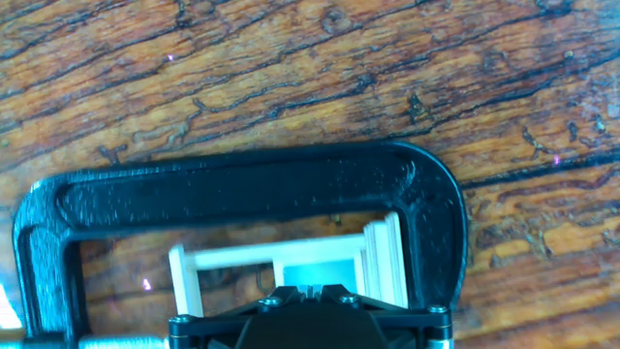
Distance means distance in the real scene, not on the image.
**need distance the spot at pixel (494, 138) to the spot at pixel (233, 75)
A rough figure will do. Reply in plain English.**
Taking depth into account, the spot at pixel (494, 138) and the spot at pixel (233, 75) are 17 centimeters apart.

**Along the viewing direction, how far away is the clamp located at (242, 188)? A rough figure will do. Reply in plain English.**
The clamp located at (242, 188) has a depth from the camera of 28 centimeters.

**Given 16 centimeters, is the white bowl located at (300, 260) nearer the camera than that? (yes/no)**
This photo doesn't show any white bowl.

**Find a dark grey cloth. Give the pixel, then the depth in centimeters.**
This photo doesn't show any dark grey cloth.

